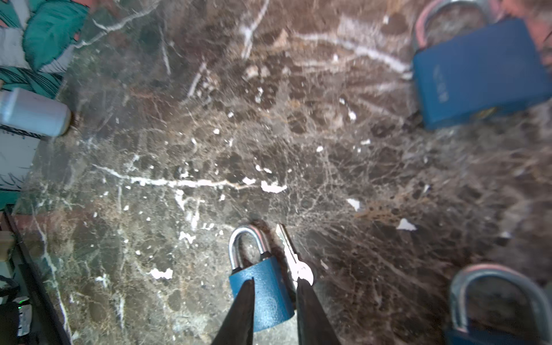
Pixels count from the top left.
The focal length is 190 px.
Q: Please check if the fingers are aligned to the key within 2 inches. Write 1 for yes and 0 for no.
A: 1
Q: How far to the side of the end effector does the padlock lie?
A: I'd say 0.2 inches to the left.
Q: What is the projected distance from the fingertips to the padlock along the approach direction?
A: I'd say 0.9 inches.
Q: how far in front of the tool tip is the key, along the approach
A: The key is 1.2 inches ahead.
